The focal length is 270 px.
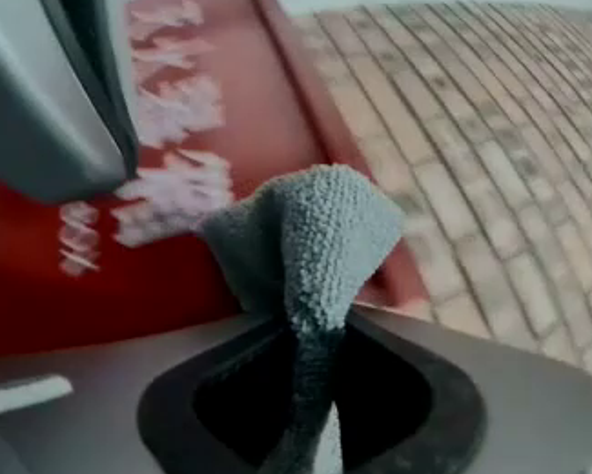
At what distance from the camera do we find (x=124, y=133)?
62 millimetres

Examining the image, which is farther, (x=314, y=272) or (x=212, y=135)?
(x=212, y=135)

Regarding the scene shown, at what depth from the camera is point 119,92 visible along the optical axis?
60mm

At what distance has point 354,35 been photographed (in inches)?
16.76

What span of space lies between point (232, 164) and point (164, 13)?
0.172 metres

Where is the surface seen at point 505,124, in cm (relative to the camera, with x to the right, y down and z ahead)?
(36.2, -17.7, 37.2)

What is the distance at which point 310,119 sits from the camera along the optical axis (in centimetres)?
14.7

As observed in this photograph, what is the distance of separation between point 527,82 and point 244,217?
0.641 metres

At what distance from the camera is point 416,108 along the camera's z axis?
38.0cm

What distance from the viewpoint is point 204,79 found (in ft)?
0.517

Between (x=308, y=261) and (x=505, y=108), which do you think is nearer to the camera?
(x=308, y=261)

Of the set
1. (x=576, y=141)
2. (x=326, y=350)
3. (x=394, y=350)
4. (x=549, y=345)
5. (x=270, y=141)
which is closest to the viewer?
(x=394, y=350)

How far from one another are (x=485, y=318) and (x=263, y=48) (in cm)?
37.9

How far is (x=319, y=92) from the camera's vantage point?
0.472 feet

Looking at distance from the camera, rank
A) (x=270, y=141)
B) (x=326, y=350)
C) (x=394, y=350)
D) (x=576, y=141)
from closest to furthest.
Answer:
(x=394, y=350) → (x=326, y=350) → (x=270, y=141) → (x=576, y=141)

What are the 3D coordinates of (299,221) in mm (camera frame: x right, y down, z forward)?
(1, -6, 104)

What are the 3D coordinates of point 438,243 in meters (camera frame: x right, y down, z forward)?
(0.179, 0.014, 0.330)

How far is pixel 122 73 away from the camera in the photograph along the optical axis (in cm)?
6.3

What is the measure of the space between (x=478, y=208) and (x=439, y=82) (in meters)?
0.239

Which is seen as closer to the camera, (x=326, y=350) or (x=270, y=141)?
(x=326, y=350)

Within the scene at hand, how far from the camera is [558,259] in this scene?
1.035ft

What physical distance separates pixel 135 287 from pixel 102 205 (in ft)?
0.164

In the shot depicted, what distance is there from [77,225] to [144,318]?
0.066 metres
